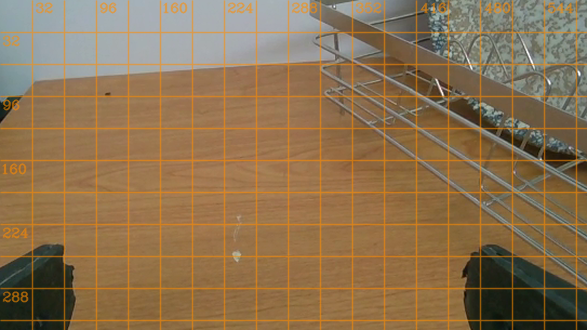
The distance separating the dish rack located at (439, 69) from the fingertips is 0.180 m.
